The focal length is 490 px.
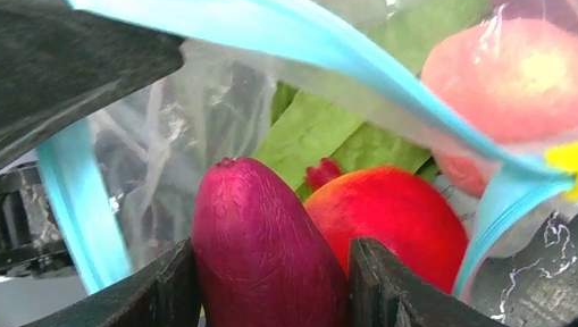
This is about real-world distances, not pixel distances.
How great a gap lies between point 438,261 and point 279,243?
2.21 inches

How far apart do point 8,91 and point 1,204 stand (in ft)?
0.938

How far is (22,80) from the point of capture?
9.7 centimetres

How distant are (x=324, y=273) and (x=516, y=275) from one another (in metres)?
0.199

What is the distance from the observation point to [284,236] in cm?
12.7

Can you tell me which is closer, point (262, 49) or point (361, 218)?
point (262, 49)

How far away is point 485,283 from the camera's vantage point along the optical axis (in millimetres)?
290

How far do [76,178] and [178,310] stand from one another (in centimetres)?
4.2

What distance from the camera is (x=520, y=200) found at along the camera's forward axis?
10.2cm

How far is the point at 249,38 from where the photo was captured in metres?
0.090

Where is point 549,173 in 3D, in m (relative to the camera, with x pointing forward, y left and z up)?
(0.098, -0.053, -0.002)

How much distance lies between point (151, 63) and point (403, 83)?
0.159ft

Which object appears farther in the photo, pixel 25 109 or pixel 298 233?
pixel 298 233

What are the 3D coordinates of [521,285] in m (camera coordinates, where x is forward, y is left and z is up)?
(0.279, -0.136, -0.071)

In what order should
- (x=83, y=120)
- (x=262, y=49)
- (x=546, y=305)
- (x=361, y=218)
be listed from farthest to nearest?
(x=546, y=305)
(x=361, y=218)
(x=83, y=120)
(x=262, y=49)

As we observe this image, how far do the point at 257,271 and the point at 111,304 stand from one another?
0.140 ft

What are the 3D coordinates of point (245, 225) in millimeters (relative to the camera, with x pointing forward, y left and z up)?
(126, 11, -16)

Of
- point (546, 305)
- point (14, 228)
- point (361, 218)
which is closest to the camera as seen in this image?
point (361, 218)

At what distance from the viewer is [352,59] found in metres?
0.090

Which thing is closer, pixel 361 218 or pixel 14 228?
pixel 361 218

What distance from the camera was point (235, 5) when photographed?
8.6cm

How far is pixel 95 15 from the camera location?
8.8 cm

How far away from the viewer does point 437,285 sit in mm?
149
